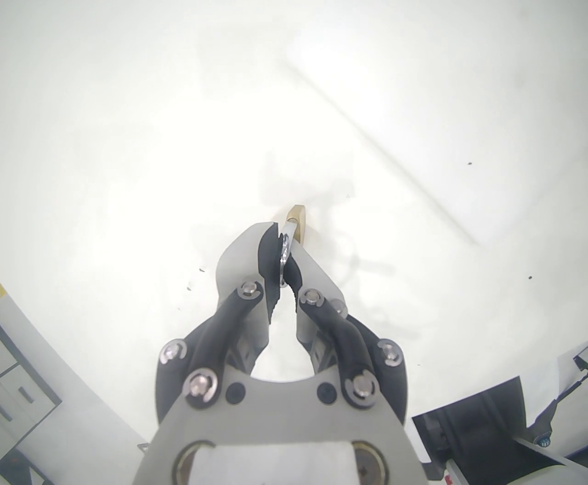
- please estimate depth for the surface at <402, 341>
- 197 mm
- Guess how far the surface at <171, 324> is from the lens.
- 211 mm
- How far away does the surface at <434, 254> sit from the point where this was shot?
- 171 mm
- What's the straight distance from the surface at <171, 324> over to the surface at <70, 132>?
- 187 mm
